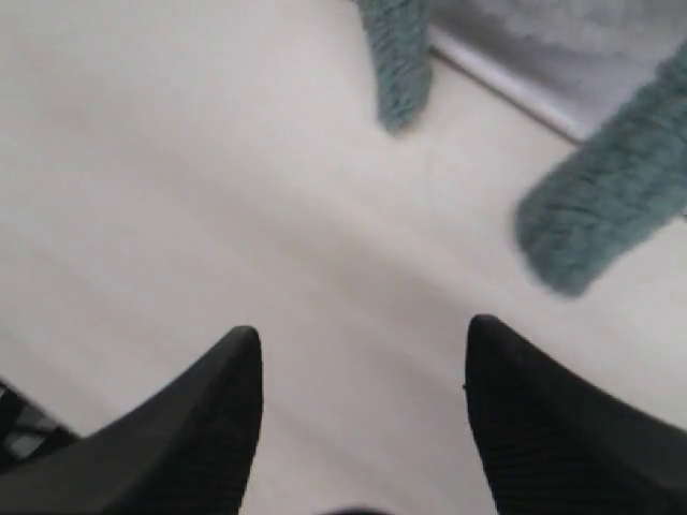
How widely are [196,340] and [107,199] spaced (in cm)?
8.3

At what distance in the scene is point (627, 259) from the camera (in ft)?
0.700

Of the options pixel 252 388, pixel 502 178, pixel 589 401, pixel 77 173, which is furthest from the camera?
pixel 77 173

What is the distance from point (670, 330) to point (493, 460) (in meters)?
0.148

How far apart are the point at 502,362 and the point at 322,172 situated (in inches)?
6.23

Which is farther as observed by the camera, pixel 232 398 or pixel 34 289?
pixel 34 289

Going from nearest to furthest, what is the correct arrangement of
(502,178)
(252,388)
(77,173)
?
(252,388), (502,178), (77,173)

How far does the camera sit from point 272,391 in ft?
0.813

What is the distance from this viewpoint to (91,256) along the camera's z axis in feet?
0.869

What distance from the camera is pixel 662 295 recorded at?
211mm

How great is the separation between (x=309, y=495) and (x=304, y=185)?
143mm

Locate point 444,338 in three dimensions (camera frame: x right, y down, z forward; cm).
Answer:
(4.4, 4.5, 23.0)

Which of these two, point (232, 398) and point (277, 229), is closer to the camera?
point (232, 398)

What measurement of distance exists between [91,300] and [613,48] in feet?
0.859

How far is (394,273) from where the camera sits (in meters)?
0.234

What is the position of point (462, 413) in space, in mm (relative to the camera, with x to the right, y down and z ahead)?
(51, 77, 230)

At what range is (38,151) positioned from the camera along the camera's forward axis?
10.60 inches

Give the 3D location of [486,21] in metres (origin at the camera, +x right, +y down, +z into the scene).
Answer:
(0.060, -0.089, 0.223)

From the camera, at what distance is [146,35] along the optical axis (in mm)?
255

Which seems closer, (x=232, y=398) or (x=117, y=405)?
(x=232, y=398)

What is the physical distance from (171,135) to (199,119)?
1.6cm

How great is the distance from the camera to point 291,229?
24.3 cm

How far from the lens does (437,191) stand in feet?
0.751
